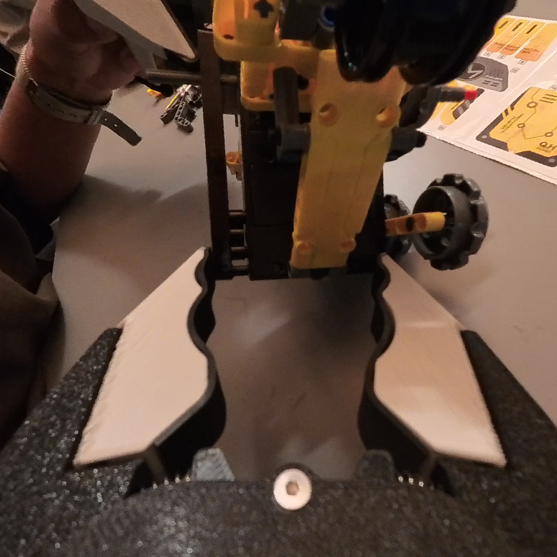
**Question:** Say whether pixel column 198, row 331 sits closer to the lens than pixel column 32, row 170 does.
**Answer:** yes

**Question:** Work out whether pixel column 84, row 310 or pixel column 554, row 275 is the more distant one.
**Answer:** pixel column 84, row 310

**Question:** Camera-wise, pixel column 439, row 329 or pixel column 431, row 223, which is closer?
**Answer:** pixel column 439, row 329

